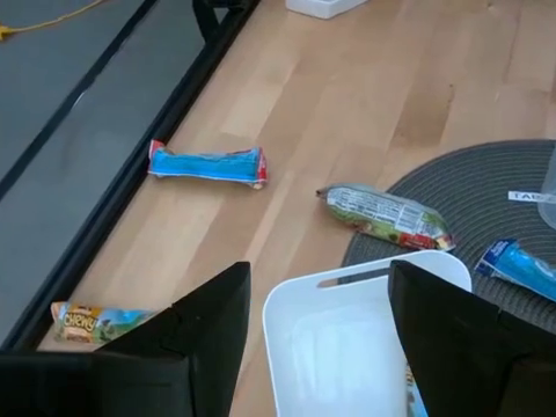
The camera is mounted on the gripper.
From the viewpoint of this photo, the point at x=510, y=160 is 37.3 cm away.
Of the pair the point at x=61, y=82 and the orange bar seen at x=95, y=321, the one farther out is the point at x=61, y=82.
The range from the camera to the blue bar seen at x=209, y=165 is 38.8 cm.
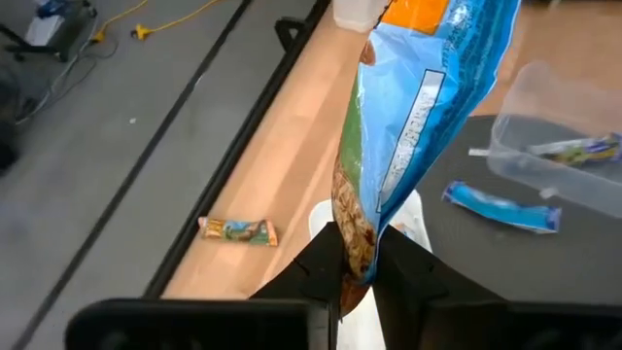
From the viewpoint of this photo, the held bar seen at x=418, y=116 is 7.5 cm away.
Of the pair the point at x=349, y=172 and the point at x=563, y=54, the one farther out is the point at x=563, y=54.
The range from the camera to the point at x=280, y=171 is 53.6 cm.
